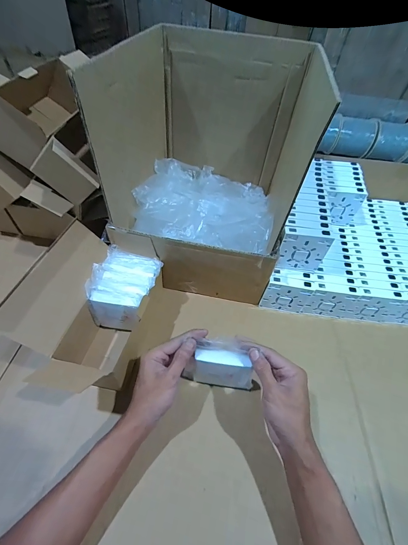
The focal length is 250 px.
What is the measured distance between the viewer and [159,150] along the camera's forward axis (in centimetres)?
58.8

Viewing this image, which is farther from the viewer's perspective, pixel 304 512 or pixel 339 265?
pixel 339 265

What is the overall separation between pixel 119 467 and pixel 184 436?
11.8 centimetres

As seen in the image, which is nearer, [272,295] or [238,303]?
[272,295]

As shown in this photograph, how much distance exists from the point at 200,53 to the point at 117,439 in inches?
25.17

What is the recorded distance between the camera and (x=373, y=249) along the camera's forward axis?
1.827 ft

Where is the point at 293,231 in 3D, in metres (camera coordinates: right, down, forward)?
(0.157, -0.072, 0.444)

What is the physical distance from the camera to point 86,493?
0.286 meters

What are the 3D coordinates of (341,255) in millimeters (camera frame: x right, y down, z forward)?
(291, -36, 539)

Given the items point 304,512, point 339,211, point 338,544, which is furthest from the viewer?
point 339,211

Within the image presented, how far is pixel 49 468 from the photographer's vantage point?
352mm

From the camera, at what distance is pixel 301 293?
0.488m

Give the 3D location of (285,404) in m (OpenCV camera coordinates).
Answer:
(0.099, 0.159, 0.308)

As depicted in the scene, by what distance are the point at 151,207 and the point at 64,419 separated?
15.61 inches

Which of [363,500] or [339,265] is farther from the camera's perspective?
[339,265]

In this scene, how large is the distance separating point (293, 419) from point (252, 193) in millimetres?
491

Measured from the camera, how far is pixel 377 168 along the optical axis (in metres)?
0.658

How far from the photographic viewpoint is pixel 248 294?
526 millimetres

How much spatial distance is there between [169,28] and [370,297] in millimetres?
611

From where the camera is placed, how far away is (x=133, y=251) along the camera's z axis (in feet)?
1.575

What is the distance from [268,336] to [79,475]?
1.340ft

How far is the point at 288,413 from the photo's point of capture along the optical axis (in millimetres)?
306

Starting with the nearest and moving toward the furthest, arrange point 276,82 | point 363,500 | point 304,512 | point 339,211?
1. point 304,512
2. point 363,500
3. point 276,82
4. point 339,211
